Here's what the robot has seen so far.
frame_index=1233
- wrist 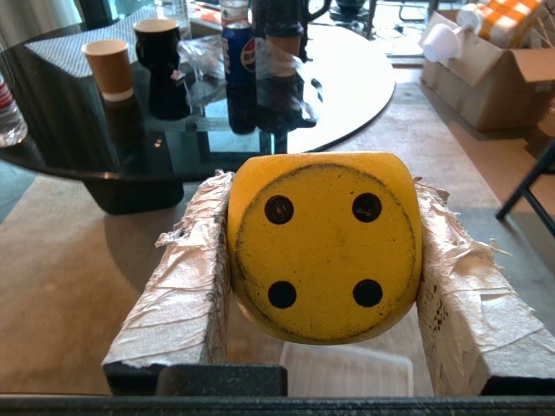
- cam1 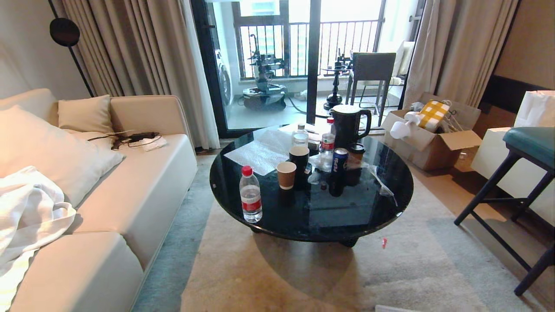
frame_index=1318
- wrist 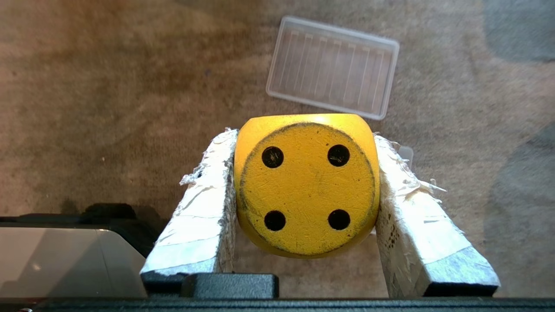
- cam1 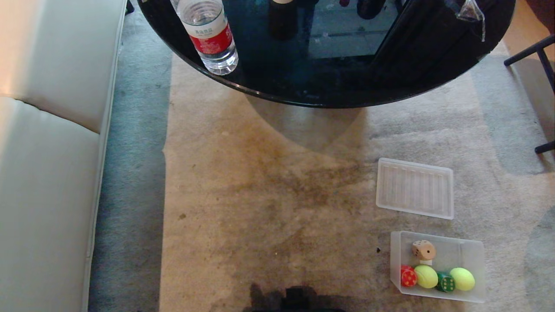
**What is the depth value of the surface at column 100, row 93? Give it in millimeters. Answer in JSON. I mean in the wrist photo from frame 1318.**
{"value_mm": 637}

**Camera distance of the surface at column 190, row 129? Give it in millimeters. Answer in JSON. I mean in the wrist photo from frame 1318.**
{"value_mm": 633}

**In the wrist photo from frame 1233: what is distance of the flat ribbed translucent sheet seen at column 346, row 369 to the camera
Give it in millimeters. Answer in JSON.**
{"value_mm": 772}

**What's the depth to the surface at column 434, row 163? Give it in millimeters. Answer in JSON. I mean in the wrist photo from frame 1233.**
{"value_mm": 1338}

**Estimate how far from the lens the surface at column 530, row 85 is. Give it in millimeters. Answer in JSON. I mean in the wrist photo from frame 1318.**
{"value_mm": 642}

